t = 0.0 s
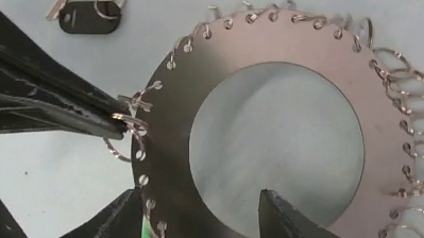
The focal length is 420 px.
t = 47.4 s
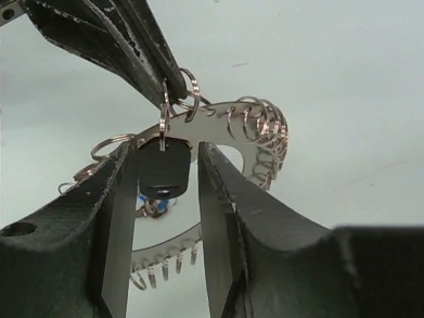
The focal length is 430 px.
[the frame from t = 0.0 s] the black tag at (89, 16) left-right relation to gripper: Left
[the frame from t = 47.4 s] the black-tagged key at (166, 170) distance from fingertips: 3.4 cm
